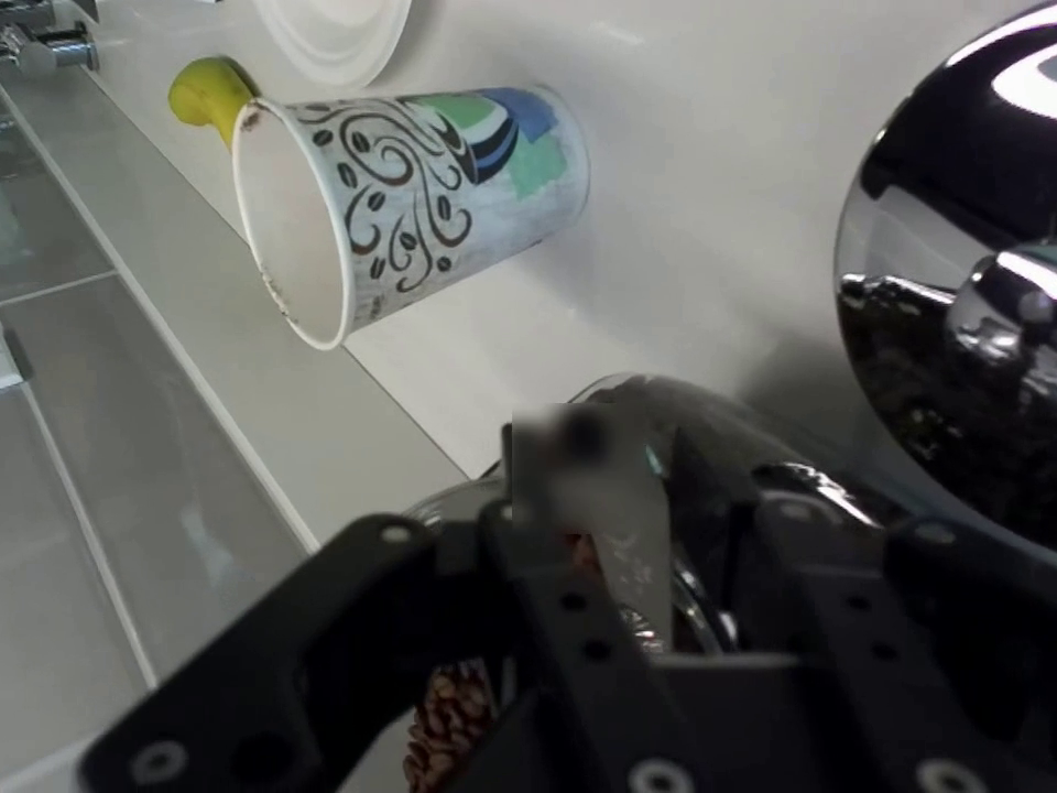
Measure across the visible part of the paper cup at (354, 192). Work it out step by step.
Actual span: about 12.8 cm
Edge pixels: (250, 246), (548, 92)
Span in pixels = sqrt((548 - 250)^2 + (246 - 92)^2) = 335 px
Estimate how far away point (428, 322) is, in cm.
46.2
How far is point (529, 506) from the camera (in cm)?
13.1
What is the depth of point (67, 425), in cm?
53.3
